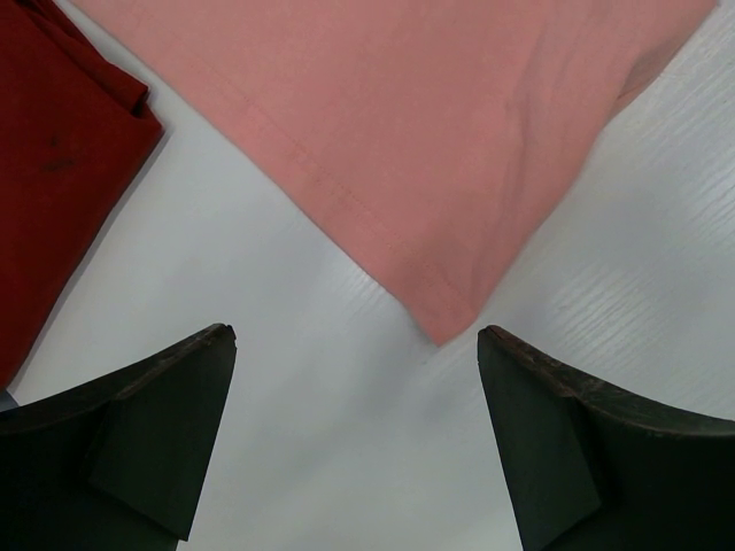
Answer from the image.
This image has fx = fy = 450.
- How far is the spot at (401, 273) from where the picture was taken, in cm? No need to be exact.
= 23
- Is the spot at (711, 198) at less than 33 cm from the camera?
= Yes
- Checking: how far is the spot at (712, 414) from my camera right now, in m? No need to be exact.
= 0.20
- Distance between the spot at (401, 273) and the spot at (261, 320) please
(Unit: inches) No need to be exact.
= 4
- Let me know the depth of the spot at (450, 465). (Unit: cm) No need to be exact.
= 24
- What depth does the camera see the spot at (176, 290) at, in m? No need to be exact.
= 0.28
